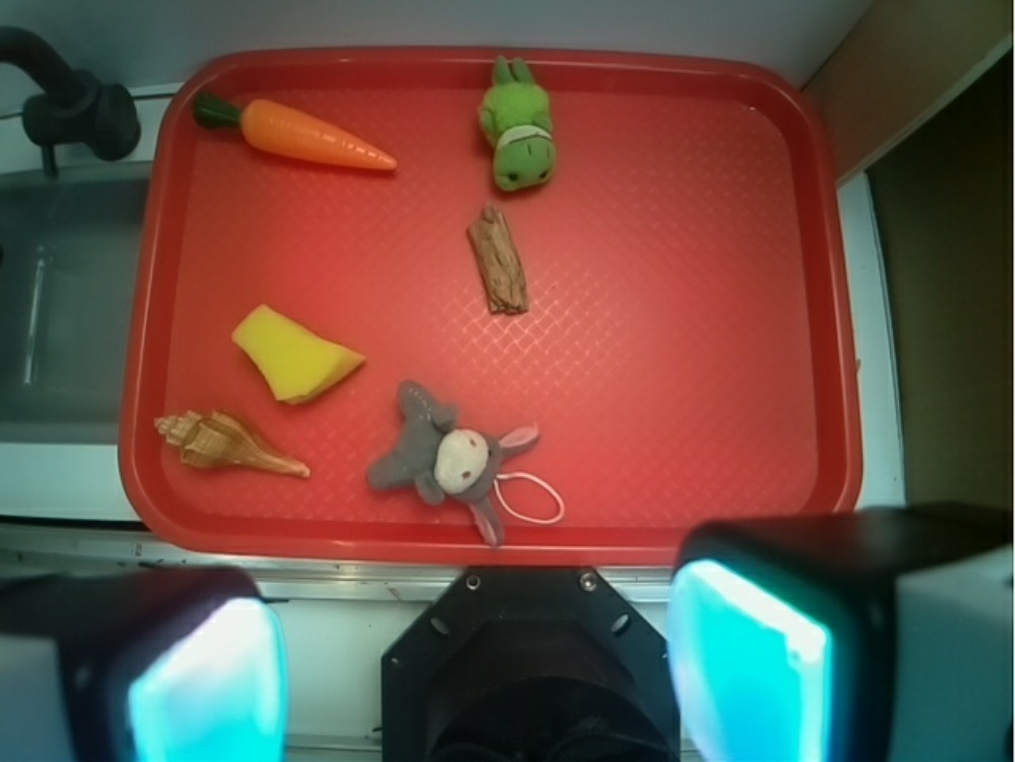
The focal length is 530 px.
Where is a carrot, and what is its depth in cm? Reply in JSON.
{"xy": [310, 135], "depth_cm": 29.4}
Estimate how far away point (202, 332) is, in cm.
29.7
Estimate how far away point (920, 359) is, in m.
0.291
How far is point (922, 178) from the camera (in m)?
0.281
